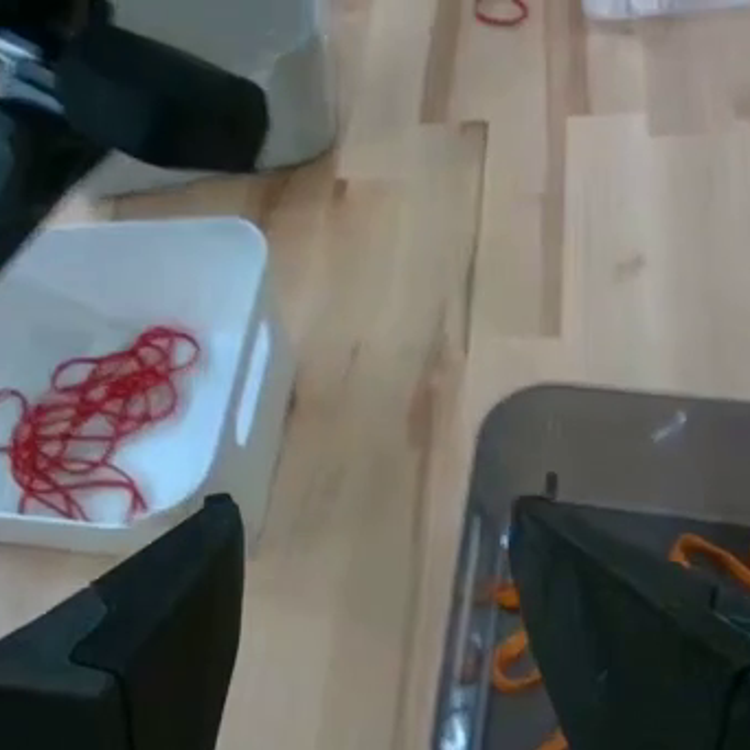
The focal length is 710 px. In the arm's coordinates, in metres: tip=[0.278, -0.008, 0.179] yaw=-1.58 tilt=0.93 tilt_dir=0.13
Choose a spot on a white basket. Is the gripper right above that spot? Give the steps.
White basket: pixel (101, 281)
Spot straight below the gripper: (442, 714)
Offset right in the picture ≈ -0.149 m
Offset up in the picture ≈ 0.203 m
Picture right, in the arm's axes = (cos(yaw), sin(yaw)) = (cos(-1.58), sin(-1.58)) = (-0.009, -1.000)
Picture up, in the arm's axes = (-sin(yaw), cos(yaw)) = (1.000, -0.009)
Move = offset right × picture right + offset up × picture up = -0.149 × (-0.009, -1.000) + 0.203 × (1.000, -0.009) = (0.204, 0.147) m
New position = tip + move = (0.278, -0.008) + (0.204, 0.147) = (0.482, 0.139) m
Distance to move = √(0.204² + 0.147²) = 0.251 m
Lined up (within 0.02 m)? 0.251 ≥ 0.02, so no
